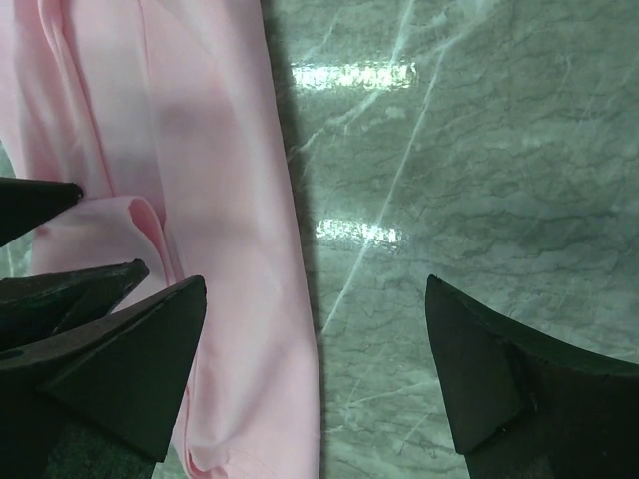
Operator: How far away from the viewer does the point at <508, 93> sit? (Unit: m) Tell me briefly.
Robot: The point at <508, 93> is at a depth of 0.158 meters.
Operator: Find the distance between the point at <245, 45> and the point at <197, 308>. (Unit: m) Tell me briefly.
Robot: The 3D distance between the point at <245, 45> and the point at <197, 308> comes to 0.131 meters.
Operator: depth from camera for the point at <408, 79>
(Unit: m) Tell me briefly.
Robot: The camera sees the point at <408, 79> at a depth of 0.171 meters.
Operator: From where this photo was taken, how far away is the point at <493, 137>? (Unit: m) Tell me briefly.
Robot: The point at <493, 137> lies at roughly 0.165 meters from the camera.
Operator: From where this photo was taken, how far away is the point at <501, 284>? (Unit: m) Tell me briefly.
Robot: Along the camera's viewing axis, the point at <501, 284> is 0.183 meters out.
